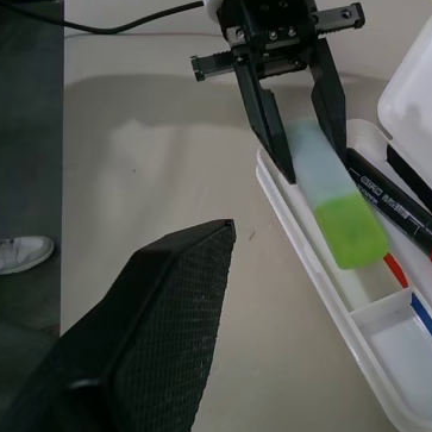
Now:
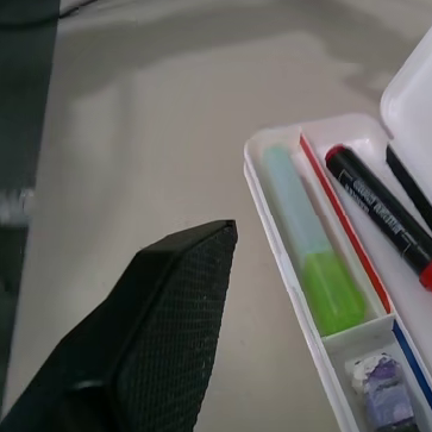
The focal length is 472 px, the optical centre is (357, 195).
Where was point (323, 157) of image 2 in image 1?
hidden
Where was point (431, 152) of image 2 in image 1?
[428, 147]
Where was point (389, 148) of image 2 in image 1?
[389, 146]
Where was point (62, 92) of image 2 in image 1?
[80, 120]
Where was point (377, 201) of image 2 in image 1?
[384, 193]
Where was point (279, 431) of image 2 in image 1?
[318, 398]
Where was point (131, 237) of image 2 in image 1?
hidden
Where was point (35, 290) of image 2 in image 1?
[78, 295]
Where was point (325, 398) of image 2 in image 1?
[356, 367]
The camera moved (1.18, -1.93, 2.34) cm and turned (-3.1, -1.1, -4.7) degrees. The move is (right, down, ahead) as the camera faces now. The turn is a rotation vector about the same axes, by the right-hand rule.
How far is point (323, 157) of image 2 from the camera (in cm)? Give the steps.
Match in image 1: hidden, so can't triangulate
Depth ≈ 29.8 cm
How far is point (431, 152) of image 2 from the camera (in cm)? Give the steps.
Match in image 1: (428, 147)
Lens distortion: small
Corrected for the turn = (428, 147) rotated by (3.1, 1.1, 4.7) degrees = (443, 127)
Disparity in y = 127 - 152 = -25 px
Pixels from centre = 127 - 195 = -68 px
Depth = (focal length · move down - pixels from centre · move ahead) / disparity = (472 · (-1.93) - (-68) · 2.34) / (-25) = (-910.96 - (-159.12)) / (-25) = -751.84 / (-25) = 30.1 cm
